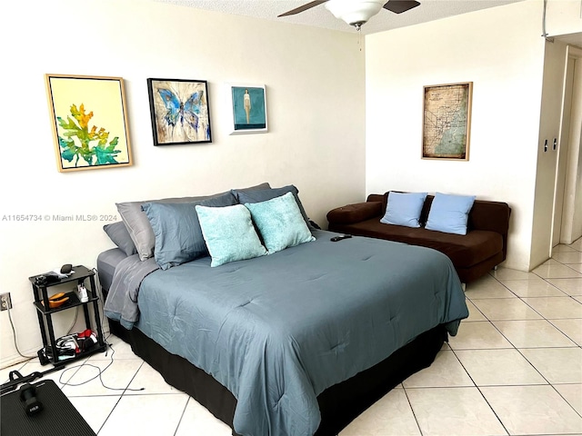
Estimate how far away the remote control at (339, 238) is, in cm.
336.1
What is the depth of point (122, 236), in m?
3.13
